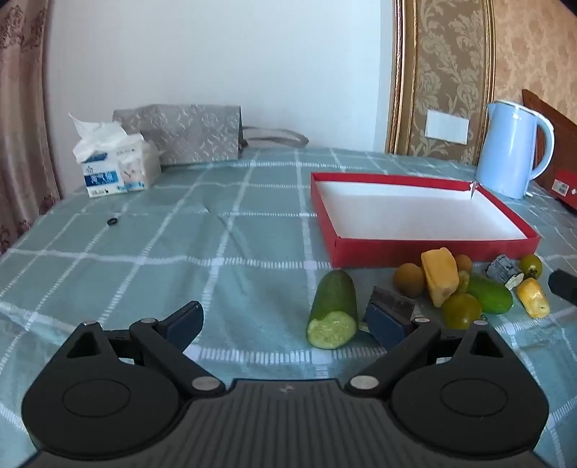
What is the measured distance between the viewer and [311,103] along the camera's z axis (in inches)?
29.66

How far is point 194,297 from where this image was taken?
0.712 feet

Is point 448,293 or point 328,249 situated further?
point 328,249

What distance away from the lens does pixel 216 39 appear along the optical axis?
0.63m

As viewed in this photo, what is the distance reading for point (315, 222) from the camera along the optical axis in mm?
330

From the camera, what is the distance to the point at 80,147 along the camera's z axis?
36.6 centimetres

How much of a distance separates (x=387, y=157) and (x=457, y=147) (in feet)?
1.11

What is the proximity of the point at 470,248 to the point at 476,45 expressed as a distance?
2.736 feet

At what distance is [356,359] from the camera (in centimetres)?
16.5

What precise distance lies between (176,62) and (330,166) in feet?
1.99

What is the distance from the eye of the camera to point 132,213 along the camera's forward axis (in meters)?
0.34

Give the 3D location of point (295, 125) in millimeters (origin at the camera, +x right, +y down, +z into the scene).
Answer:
(31, -356, 789)

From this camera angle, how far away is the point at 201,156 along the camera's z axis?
20.27 inches

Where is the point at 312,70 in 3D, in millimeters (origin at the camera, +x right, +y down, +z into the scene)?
(81, -515, 699)

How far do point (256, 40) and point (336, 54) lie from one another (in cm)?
24.6

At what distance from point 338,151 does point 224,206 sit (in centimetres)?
39.4

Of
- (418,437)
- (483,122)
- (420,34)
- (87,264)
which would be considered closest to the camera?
(418,437)

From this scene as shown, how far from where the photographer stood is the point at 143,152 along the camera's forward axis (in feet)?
1.29

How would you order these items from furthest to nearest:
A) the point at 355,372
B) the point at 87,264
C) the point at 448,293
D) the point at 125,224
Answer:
1. the point at 125,224
2. the point at 87,264
3. the point at 448,293
4. the point at 355,372

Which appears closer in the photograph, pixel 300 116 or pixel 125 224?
pixel 125 224

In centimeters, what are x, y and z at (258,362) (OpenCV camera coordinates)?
(-1.8, 8.2, 16.6)

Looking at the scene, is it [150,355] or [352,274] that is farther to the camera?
[352,274]

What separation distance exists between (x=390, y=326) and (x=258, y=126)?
79.6 cm
